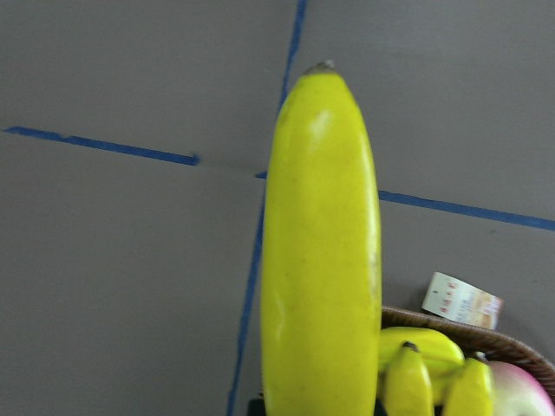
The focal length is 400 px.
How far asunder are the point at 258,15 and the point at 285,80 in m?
0.08

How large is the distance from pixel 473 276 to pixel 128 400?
0.42 metres

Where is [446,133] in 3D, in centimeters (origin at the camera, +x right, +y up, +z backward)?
(18.0, 7.9, -43.1)

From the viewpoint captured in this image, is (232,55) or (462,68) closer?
(462,68)

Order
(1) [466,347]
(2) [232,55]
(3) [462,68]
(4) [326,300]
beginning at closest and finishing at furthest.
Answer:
(4) [326,300] < (1) [466,347] < (3) [462,68] < (2) [232,55]

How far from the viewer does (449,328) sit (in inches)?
15.16

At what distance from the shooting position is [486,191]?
1.390 ft

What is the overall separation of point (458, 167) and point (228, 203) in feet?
0.84

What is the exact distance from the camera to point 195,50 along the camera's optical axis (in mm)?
475

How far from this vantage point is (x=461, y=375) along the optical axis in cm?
33.8

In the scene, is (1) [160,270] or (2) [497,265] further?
(1) [160,270]

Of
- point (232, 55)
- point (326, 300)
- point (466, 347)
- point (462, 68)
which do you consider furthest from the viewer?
point (232, 55)

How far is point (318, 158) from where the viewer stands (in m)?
0.12

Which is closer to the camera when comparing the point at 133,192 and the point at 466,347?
the point at 466,347

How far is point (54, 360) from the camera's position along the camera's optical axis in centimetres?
49.6

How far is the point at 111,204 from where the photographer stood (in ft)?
1.60

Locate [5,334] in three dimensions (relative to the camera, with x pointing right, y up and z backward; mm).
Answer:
(-347, -163, -507)

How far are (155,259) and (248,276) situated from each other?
0.12m

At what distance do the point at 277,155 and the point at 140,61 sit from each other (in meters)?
0.42

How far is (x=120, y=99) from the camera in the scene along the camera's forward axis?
488 mm

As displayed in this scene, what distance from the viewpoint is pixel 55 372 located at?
496 millimetres

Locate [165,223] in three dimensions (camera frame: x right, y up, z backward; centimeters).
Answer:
(-13.5, -2.0, -47.7)

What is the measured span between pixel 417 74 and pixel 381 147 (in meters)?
0.09
